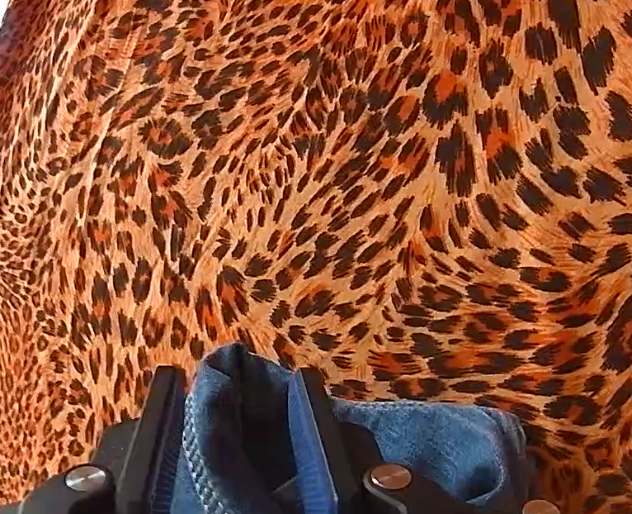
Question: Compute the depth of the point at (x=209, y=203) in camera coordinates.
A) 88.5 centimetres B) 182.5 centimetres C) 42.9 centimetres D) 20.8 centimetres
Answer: D

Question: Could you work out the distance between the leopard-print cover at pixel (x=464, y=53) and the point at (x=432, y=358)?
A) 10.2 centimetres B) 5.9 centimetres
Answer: A

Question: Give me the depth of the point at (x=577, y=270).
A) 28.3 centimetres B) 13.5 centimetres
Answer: B

